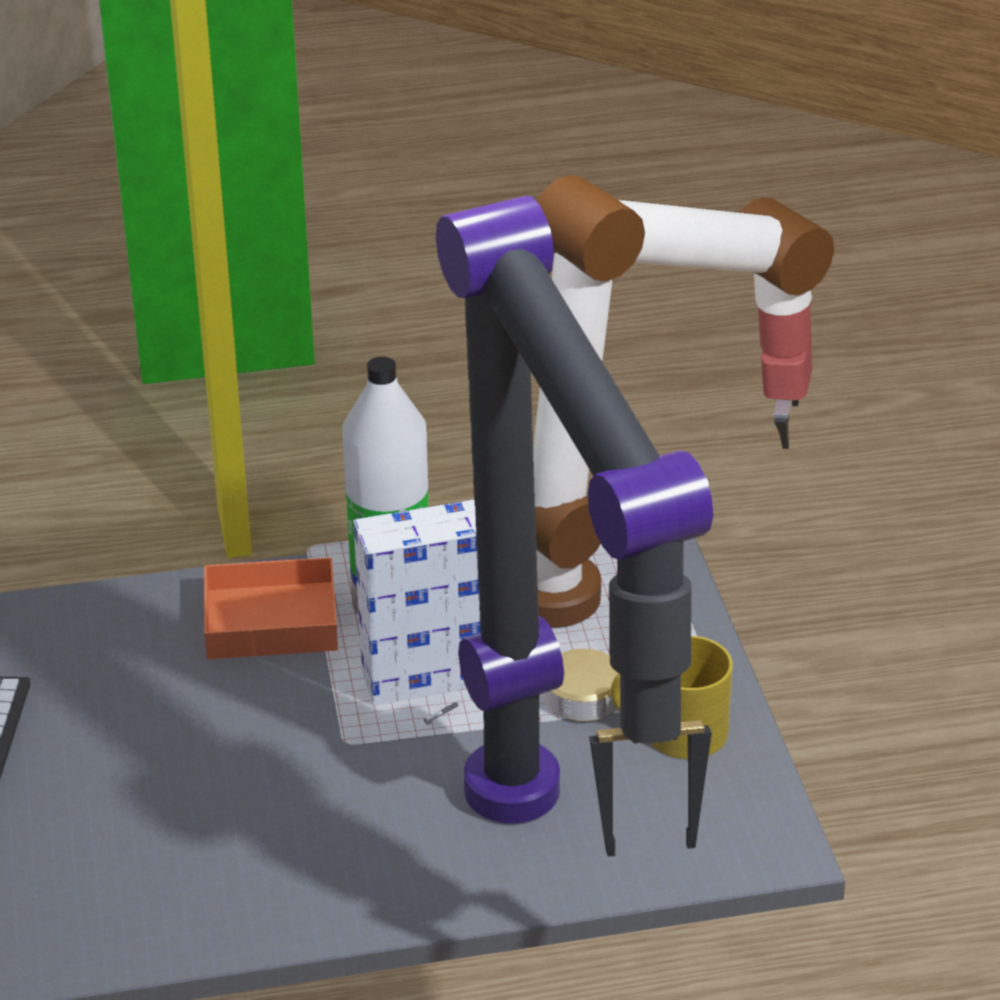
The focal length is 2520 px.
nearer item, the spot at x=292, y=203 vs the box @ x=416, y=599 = The box @ x=416, y=599.
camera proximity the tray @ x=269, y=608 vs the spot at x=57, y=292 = The tray @ x=269, y=608.
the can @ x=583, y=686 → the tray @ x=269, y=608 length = 0.38 m.
